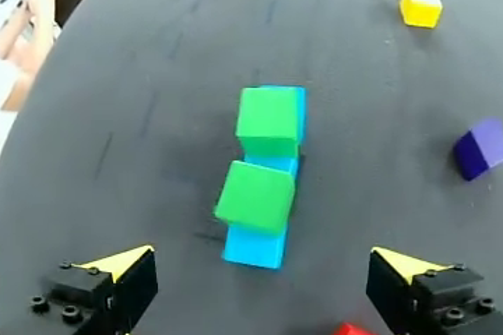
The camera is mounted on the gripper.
If the green cube near 254,201 and the purple cube near 485,145 were packed in a box in reverse order from how the photo shows them, which side would the green cube near 254,201 be on, right or left?
Right
If the purple cube near 485,145 were stacked directly on top of the green cube near 254,201, which way would the purple cube near 485,145 have to shift sideways in the image: right or left?
Left
Suppose the green cube near 254,201 were placed in the yellow cube near 419,4's spot. Would it appear larger in the camera image than it does now?
No
